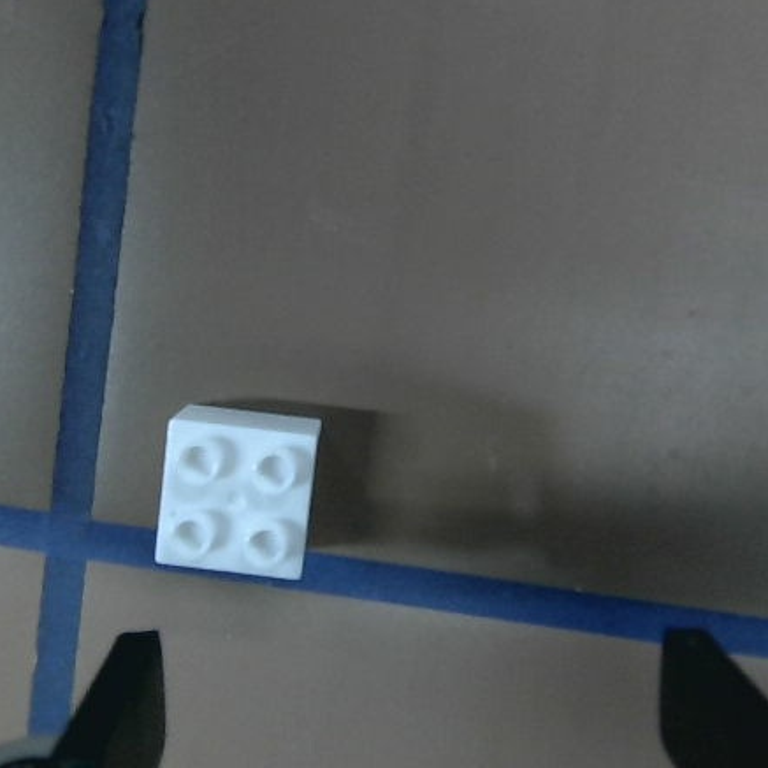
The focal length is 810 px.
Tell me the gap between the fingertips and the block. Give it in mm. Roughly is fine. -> 49 millimeters
